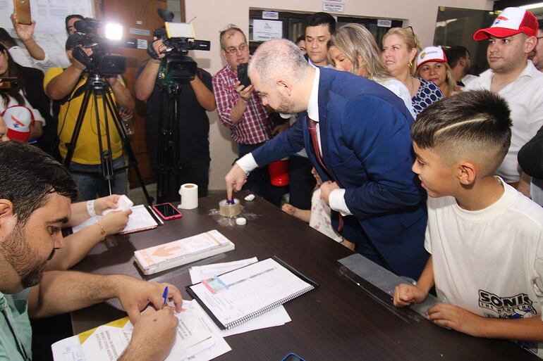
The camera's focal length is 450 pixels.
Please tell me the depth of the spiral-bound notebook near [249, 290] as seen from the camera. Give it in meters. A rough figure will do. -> About 1.31 meters
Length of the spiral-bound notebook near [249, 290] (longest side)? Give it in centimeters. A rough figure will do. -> About 34 centimeters
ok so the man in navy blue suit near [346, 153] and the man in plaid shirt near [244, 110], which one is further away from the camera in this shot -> The man in plaid shirt
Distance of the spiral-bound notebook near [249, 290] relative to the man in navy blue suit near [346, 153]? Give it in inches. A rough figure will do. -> About 23 inches
